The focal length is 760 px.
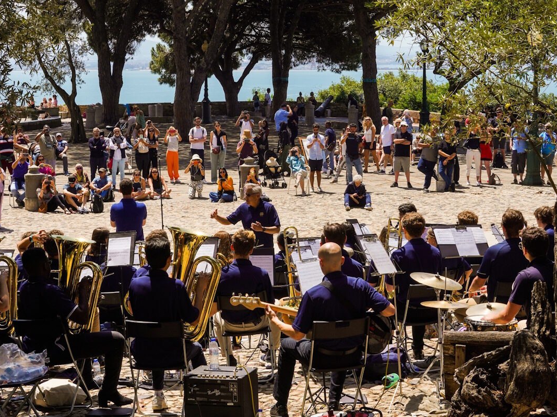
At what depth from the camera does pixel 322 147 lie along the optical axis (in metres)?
19.7

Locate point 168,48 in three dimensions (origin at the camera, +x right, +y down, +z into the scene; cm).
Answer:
(-694, -1016, 4813)

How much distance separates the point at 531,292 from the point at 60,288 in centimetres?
400

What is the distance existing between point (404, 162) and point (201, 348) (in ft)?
47.3

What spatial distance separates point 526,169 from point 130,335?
641 inches

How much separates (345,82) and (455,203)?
32.0 meters

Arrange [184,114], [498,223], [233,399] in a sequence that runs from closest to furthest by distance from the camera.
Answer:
[233,399]
[498,223]
[184,114]

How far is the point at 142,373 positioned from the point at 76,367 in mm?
1672

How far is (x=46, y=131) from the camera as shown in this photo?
22.6 m

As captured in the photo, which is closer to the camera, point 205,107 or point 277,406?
point 277,406

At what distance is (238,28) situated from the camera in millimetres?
39781

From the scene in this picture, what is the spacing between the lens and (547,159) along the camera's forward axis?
19.3m

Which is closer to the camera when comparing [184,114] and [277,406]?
[277,406]

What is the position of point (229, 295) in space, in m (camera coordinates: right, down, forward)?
(-0.46, 0.83, 7.19)

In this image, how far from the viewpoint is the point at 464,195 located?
747 inches

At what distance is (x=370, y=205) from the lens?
684 inches

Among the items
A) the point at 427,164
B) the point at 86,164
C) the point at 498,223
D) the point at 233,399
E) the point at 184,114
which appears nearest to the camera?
the point at 233,399

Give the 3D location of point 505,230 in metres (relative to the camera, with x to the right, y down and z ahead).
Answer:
(2.24, 0.21, 7.58)

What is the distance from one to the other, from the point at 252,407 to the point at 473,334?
1945 millimetres

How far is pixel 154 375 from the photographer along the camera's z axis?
6782 mm

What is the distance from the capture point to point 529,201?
17.9m

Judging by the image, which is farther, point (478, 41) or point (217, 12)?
point (217, 12)

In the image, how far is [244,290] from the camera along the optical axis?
282 inches
